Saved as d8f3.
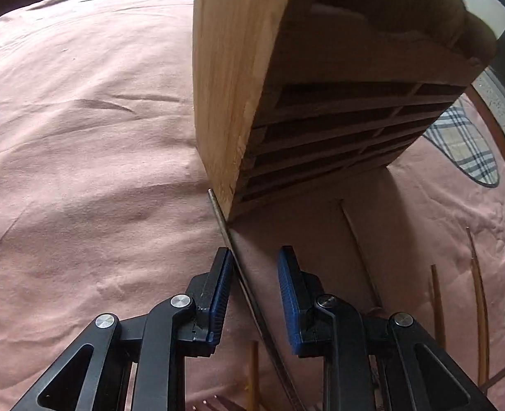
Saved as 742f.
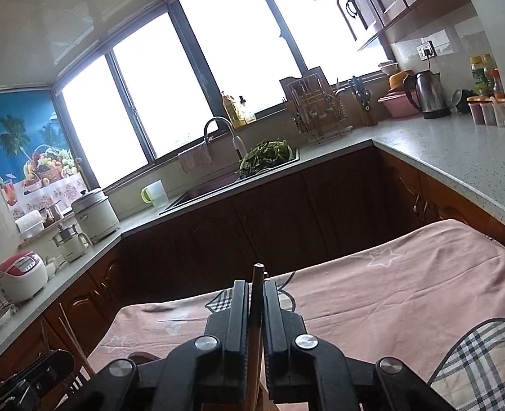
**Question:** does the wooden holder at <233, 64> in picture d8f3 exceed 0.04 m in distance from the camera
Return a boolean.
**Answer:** true

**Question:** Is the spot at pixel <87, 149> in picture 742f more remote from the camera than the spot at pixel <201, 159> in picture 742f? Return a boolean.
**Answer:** true

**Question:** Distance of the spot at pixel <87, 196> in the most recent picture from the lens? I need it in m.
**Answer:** The depth is 1.556 m.

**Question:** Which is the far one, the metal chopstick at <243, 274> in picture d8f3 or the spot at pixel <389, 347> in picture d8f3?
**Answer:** It's the metal chopstick at <243, 274> in picture d8f3.

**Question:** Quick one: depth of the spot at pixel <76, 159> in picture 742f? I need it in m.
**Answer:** Estimated at 2.148 m.

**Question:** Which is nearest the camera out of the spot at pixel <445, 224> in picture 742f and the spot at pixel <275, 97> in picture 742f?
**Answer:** It's the spot at pixel <445, 224> in picture 742f.

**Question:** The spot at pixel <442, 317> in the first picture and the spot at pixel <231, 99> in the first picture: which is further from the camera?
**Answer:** The spot at pixel <442, 317> in the first picture is the more distant one.

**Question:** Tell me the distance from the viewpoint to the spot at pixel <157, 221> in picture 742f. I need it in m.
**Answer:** It's about 1.430 m away.

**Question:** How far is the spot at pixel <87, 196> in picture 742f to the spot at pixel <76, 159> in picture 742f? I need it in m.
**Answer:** Somewhere around 0.887 m.

